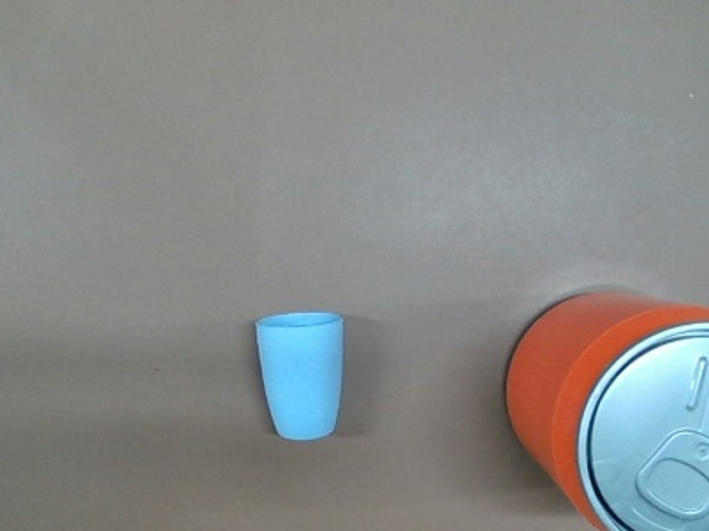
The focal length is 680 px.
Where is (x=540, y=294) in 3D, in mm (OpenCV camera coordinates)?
(175, 28, 640)

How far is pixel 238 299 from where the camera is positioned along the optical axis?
0.66m

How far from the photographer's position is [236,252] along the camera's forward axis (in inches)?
25.71

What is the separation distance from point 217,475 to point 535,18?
526mm

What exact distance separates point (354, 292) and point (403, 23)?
9.88 inches

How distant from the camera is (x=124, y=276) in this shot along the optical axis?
0.66 m

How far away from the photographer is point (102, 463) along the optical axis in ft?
2.18

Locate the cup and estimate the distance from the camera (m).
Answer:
(301,377), 0.592 m

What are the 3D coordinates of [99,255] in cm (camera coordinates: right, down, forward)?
(-24.7, -0.9, 65.9)

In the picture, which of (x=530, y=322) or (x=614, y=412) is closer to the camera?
(x=614, y=412)

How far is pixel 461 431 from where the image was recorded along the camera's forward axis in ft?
2.12

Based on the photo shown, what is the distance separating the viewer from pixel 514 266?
2.102ft

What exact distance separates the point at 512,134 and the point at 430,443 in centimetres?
30.2

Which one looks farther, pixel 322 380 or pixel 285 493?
pixel 285 493

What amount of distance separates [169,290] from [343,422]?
0.21 m

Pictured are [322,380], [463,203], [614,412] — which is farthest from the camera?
[463,203]

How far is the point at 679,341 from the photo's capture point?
0.44m

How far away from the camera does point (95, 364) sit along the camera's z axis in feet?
2.17
